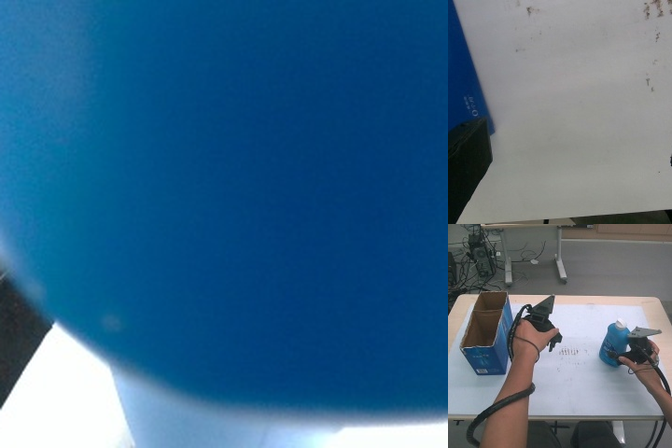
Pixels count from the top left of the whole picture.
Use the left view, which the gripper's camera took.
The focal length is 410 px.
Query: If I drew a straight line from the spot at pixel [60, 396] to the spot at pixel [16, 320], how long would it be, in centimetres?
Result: Approx. 8.7 centimetres.
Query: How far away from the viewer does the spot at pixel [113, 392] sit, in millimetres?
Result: Approx. 150 millimetres.
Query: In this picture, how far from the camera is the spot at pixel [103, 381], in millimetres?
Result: Approx. 152 millimetres.
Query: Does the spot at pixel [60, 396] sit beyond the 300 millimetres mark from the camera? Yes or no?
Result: No.
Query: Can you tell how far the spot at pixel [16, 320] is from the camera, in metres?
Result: Approx. 0.077 metres.
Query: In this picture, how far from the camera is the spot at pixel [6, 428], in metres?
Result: Approx. 0.139 metres.
